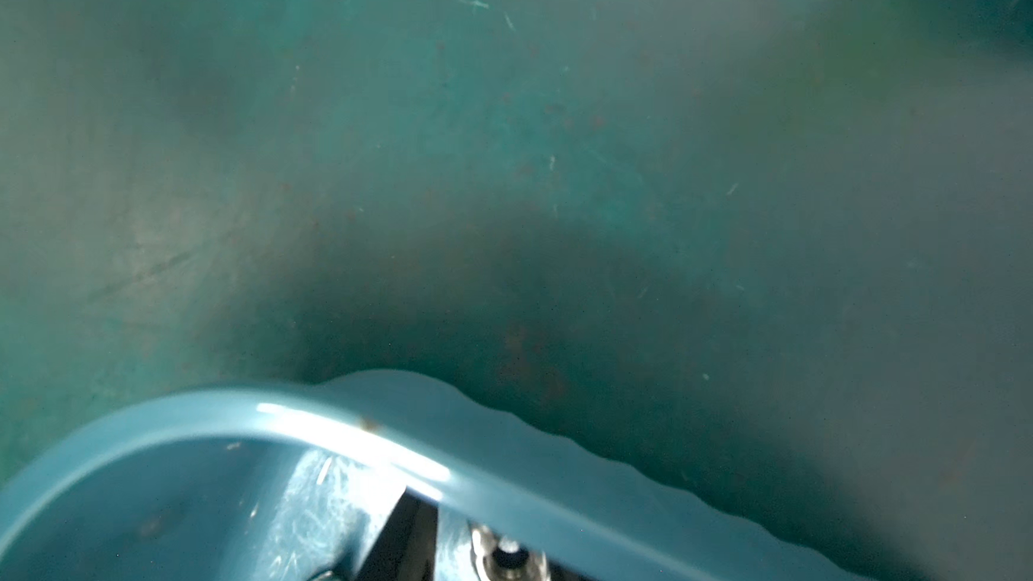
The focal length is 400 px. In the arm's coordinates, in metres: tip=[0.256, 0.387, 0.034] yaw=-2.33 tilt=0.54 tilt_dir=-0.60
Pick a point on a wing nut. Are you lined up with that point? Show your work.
Wing nut: at (504, 564)
Where the gripper would land: (487, 471)
Offset right in the picture ≈ 0.005 m
Offset up in the picture ≈ -0.020 m
Picture right, in the arm's axes = (cos(yaw), sin(yaw)) = (cos(-2.33), sin(-2.33)) = (-0.688, -0.725)
Picture up, in the arm's axes = (-sin(yaw), cos(yaw)) = (0.725, -0.688)
Move = offset right * picture right + offset up * picture up = 0.005 * (-0.688, -0.725) + (-0.020) * (0.725, -0.688) = (-0.018, 0.010) m
Target = tip + move = (0.256, 0.387) + (-0.018, 0.010) = (0.238, 0.397) m
Distance to move = sqrt((-0.018)^2 + 0.010^2) = 0.021 m
Lined up (within 0.02 m)? 0.021 >= 0.02, so no
